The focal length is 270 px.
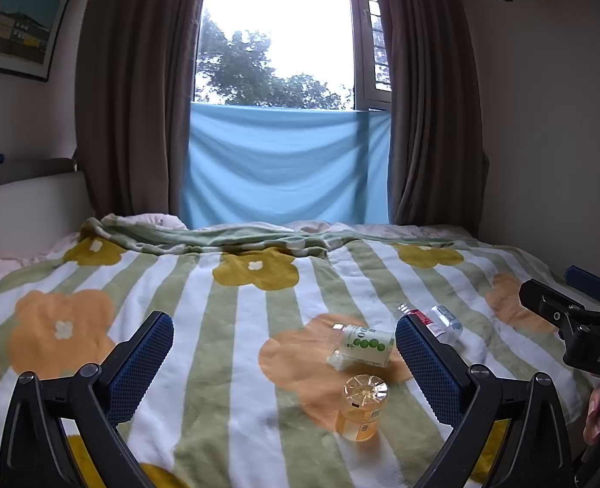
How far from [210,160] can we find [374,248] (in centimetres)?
86.1

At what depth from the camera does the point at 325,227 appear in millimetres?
1118

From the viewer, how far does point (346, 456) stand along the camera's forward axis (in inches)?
10.56

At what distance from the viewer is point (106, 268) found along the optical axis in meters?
0.622

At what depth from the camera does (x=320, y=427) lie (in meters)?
0.314

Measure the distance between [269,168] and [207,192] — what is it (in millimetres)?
328

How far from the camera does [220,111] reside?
1100 mm

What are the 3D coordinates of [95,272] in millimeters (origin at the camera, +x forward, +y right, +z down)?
(586, -571, 82)

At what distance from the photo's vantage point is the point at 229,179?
1.252 m

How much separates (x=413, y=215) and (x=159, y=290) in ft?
4.315

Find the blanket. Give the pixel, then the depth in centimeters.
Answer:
[217, 362], 42.4 centimeters

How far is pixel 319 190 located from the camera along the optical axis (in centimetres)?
139.8

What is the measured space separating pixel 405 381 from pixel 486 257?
626mm

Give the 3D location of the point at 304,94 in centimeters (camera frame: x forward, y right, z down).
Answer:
(124.0, 2.9, -77.7)

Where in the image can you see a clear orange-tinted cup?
(362, 408)

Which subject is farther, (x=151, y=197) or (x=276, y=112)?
(x=276, y=112)

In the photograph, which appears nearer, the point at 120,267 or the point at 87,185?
the point at 120,267

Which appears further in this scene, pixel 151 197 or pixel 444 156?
pixel 444 156

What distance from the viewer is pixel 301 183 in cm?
135.7
